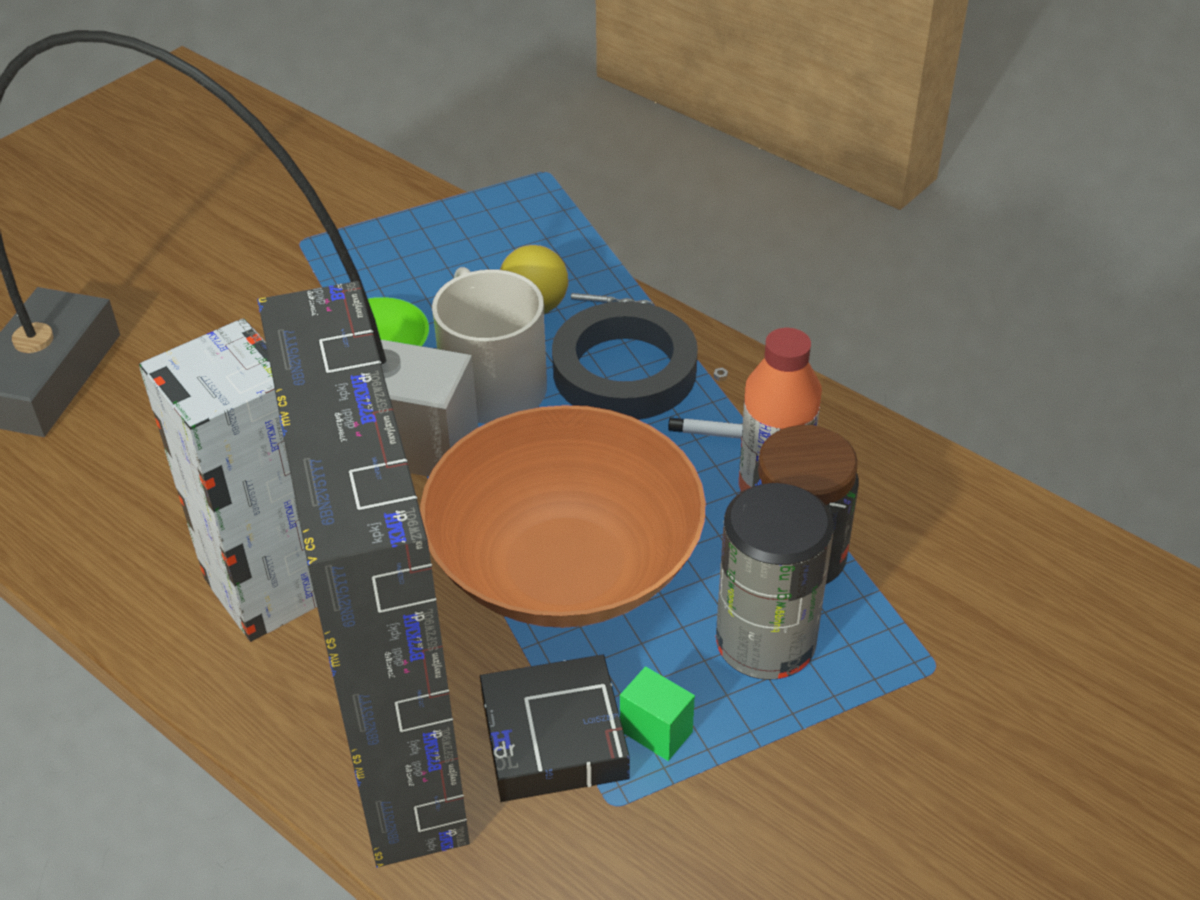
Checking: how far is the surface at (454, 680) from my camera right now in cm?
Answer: around 98.2 cm
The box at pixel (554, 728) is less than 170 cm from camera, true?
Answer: yes
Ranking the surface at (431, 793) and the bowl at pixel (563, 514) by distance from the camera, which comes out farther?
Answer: the bowl at pixel (563, 514)
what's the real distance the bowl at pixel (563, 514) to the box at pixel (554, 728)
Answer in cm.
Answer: around 19.7 cm
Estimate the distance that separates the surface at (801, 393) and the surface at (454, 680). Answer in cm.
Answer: around 29.7 cm
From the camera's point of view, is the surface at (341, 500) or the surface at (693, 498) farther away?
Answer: the surface at (693, 498)
